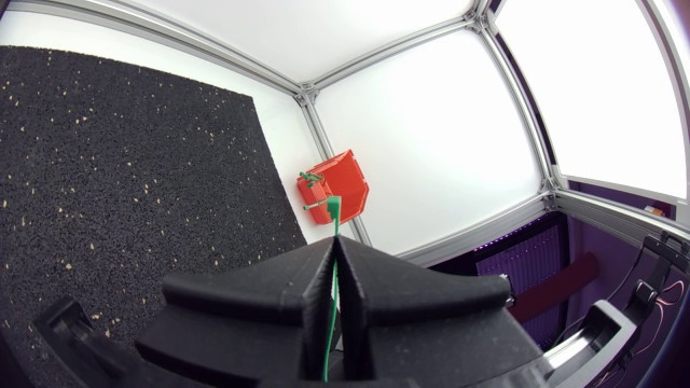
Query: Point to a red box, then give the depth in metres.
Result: (x=336, y=185), 0.781 m
